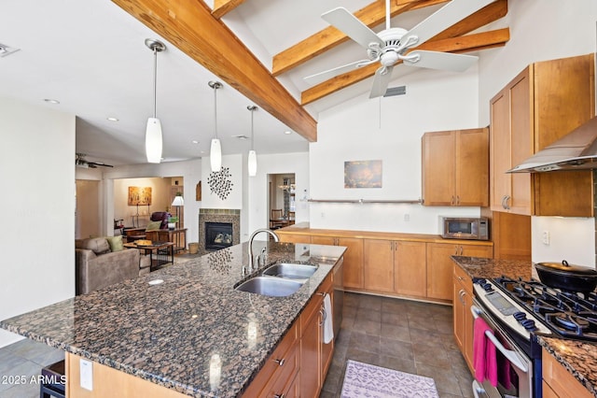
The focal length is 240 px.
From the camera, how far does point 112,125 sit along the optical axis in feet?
12.0

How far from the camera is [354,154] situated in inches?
172

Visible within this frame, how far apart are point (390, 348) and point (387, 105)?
11.7 feet

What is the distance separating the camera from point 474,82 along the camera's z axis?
3668 millimetres

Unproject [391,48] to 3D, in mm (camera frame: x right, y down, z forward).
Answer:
(646, -1049, 1687)

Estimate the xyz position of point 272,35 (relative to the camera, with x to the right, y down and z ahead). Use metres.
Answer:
(-0.24, -1.54, 2.30)

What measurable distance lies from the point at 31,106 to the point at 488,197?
5.61 m

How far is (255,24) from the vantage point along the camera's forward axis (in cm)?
211

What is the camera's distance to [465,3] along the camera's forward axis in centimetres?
133

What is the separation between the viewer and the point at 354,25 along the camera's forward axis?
4.88 ft

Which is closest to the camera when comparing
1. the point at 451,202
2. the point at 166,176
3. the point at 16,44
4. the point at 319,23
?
the point at 16,44

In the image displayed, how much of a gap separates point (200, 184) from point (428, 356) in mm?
6600

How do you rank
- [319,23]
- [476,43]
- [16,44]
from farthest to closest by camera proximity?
[476,43]
[319,23]
[16,44]

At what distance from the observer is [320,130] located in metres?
4.59

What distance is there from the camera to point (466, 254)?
3256 millimetres

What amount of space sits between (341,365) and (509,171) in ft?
6.82

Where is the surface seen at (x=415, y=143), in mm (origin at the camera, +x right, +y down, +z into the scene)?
(1920, -910, 3973)

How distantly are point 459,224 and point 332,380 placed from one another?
2.68m

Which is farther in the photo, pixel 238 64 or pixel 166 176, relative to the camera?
pixel 166 176

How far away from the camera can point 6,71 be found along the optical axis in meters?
2.03

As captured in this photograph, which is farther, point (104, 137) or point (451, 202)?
point (104, 137)

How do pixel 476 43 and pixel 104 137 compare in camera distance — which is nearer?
pixel 476 43

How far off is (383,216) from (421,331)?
1870 millimetres
